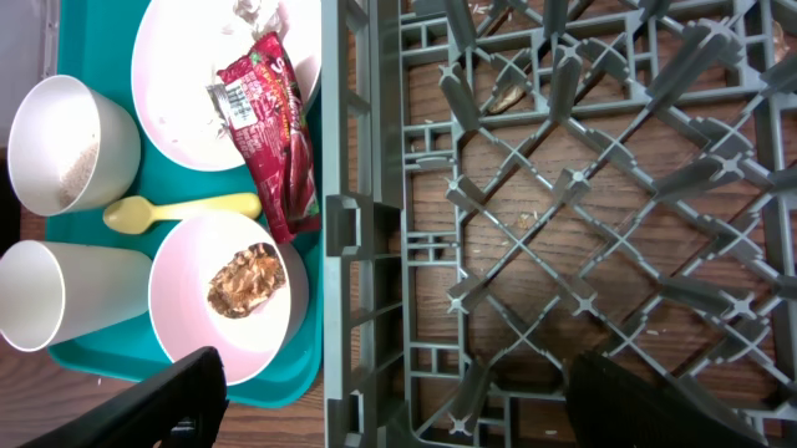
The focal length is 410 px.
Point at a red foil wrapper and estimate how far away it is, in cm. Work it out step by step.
Position in the image: (267, 122)
Endpoints: (248, 54), (299, 231)
Apparent span = sqrt((299 - 248)**2 + (231 - 54)**2) = 184 px
True span ~ 12.5 cm
Distance = focal length * true span / apparent span = 410 * 12.5 / 184 = 27.9 cm
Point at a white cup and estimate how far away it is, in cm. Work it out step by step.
Position in the image: (72, 285)
Endpoints: (75, 244), (75, 336)
Apparent span = 336 - 244 = 92 px
True span ~ 6.6 cm
Distance = focal length * true span / apparent span = 410 * 6.6 / 92 = 29.4 cm
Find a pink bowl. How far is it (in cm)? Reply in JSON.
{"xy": [203, 243], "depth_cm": 30.4}
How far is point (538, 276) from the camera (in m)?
0.26
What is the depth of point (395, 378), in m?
0.27
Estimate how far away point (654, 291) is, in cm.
23.6
